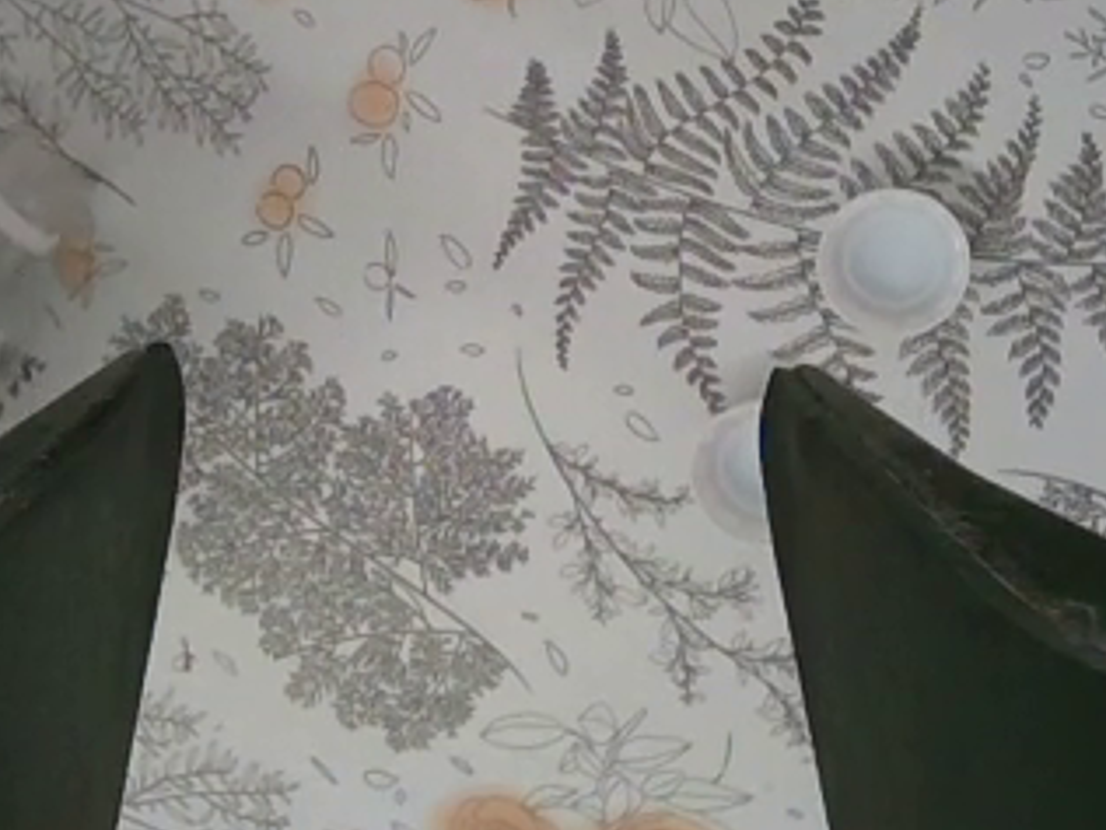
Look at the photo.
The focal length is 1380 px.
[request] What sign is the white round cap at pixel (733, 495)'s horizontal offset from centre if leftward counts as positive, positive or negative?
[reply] negative
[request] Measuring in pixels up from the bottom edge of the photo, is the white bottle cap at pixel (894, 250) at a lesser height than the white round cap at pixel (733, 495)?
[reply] no
